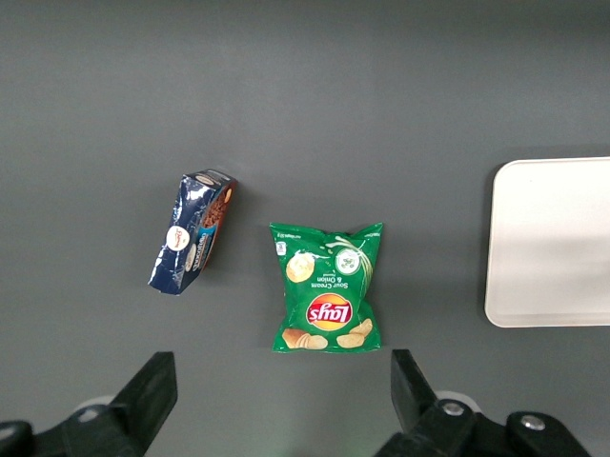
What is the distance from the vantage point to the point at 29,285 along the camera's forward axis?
0.57m

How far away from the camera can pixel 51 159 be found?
532 millimetres

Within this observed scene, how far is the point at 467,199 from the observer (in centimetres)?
54.3

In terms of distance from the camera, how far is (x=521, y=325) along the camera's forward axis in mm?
579

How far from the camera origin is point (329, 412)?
0.62 m

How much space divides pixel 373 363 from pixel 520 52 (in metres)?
0.51

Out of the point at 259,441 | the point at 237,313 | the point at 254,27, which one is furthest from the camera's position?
the point at 259,441

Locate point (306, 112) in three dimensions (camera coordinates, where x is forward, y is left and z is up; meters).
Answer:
(0.519, 0.002, 0.170)

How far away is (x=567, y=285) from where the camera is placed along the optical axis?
568 millimetres

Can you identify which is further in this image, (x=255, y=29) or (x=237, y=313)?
(x=237, y=313)

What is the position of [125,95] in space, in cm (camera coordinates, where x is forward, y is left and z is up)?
(51.4, 25.5, 19.3)

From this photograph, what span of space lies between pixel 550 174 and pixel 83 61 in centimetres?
67.7

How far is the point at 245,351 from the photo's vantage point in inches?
23.70

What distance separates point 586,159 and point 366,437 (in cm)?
56.1

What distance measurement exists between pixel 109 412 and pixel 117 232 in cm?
51.6

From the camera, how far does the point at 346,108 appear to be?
1.696ft

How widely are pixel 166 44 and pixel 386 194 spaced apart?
1.215 ft

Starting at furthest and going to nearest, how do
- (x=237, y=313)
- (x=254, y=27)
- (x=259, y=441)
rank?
(x=259, y=441) → (x=237, y=313) → (x=254, y=27)

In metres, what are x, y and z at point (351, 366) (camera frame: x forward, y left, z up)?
(0.608, -0.072, -0.219)

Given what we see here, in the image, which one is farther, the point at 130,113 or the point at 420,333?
the point at 420,333

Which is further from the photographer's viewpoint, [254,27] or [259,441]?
[259,441]

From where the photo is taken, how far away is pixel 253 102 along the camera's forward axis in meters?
0.52

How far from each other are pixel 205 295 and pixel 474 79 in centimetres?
50.4
